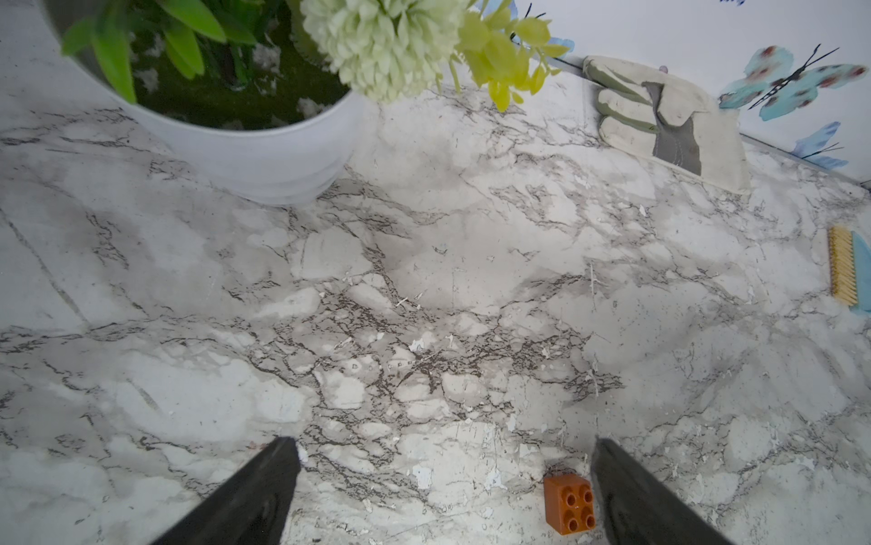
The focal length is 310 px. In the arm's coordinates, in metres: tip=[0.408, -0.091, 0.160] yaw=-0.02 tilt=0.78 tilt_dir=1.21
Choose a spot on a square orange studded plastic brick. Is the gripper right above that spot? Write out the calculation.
Square orange studded plastic brick: pixel (570, 517)
Spot straight below the gripper: (379, 399)
Offset right in the image ≈ 0.146 m
Offset up in the image ≈ -0.083 m
Image right, in the arm's axes = (cos(yaw), sin(yaw)) = (cos(-0.02), sin(-0.02)) = (1.000, -0.020)
Image up, in the arm's axes = (-sin(yaw), cos(yaw)) = (0.020, 1.000)
Move = offset right · image right + offset up · image up = 0.146 · (1.000, -0.020) + (-0.083) · (0.020, 1.000) = (0.144, -0.086) m
Target = tip + move = (0.408, -0.091) + (0.144, -0.086) = (0.552, -0.177) m
Length of the move = √(0.144² + (-0.086)²) = 0.168 m
Lined up (within 0.02 m)? 0.168 ≥ 0.02, so no
